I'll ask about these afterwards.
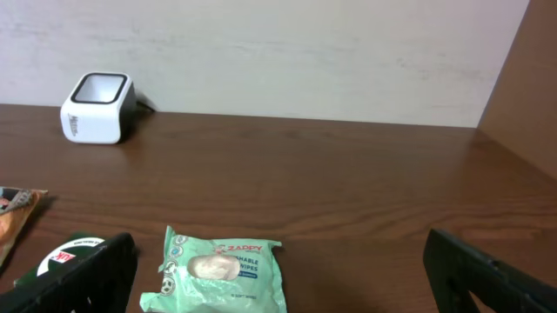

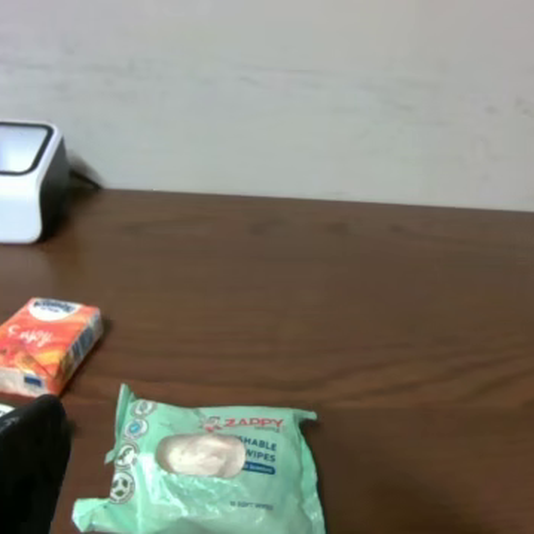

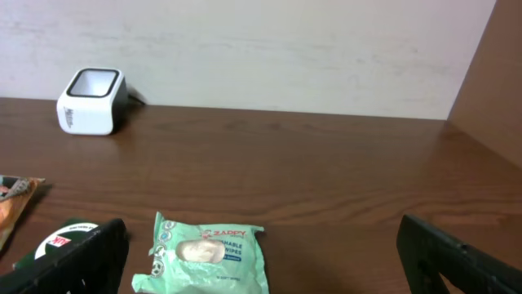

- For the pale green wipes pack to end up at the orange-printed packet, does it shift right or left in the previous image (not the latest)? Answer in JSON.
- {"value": "left"}
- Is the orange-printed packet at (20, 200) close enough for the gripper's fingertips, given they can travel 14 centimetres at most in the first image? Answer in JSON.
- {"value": false}
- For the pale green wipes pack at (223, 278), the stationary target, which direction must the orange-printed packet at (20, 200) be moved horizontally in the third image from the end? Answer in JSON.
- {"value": "right"}
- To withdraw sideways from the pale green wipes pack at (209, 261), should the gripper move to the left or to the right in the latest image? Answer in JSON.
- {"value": "right"}
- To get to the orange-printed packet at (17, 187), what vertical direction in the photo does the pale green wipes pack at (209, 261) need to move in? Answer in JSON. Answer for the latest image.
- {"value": "up"}
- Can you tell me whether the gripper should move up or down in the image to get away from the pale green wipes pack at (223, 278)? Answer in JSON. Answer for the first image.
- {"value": "up"}
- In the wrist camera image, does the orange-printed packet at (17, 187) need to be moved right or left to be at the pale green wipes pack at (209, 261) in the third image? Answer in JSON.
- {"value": "right"}
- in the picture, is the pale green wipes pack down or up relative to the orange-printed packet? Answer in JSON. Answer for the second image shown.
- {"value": "down"}
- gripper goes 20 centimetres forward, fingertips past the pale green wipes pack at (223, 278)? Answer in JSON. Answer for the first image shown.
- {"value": true}
